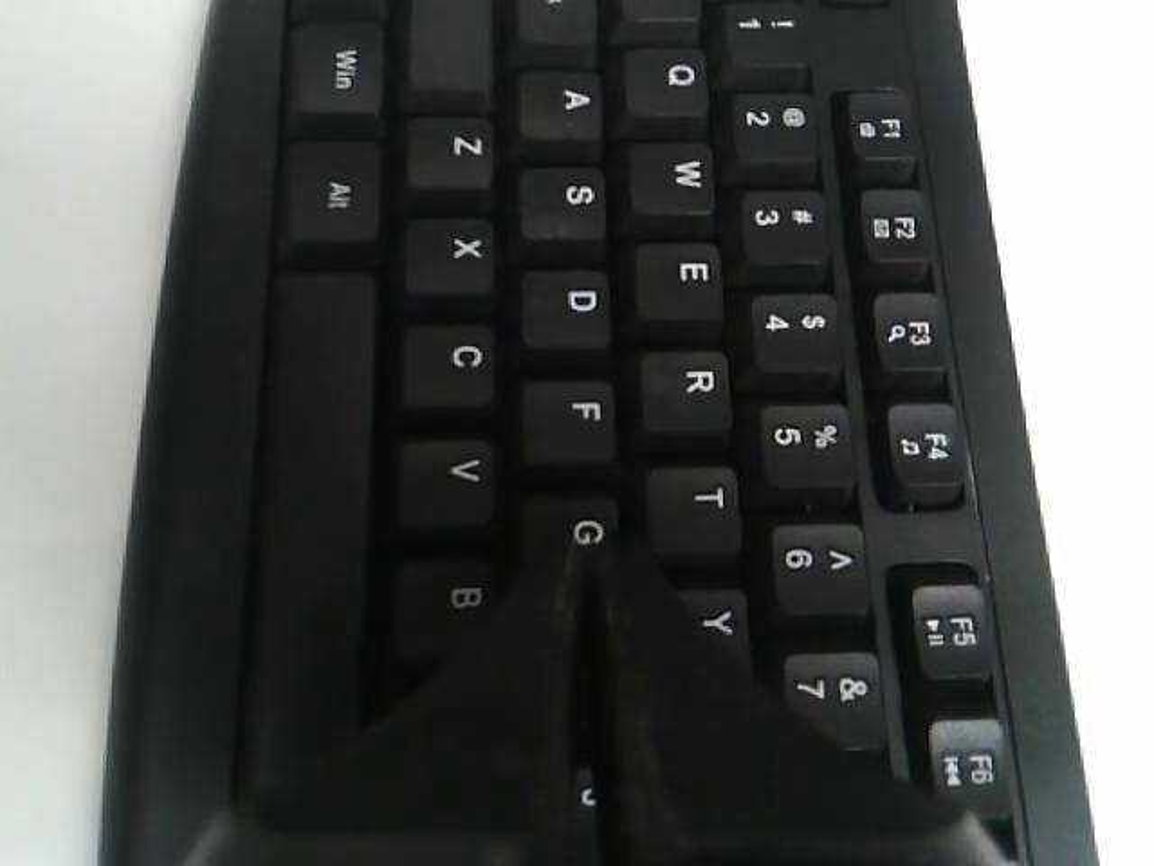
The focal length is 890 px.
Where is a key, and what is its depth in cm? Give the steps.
Location: (334, 58)
Opposite edges: (291, 81), (384, 81)
Span in the image = 384 - 291 = 93 px
Real span ≈ 1.6 cm
Depth = focal length · real span / span in the image = 890 · 1.6 / 93 = 15.3 cm
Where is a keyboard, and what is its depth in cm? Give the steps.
Location: (534, 275)
Opposite edges: (143, 433), (1025, 433)
Span in the image = 1025 - 143 = 882 px
Real span ≈ 14.3 cm
Depth = focal length · real span / span in the image = 890 · 14.3 / 882 = 14.4 cm
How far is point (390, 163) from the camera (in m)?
0.152
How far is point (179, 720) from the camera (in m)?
0.130
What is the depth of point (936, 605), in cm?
13.5
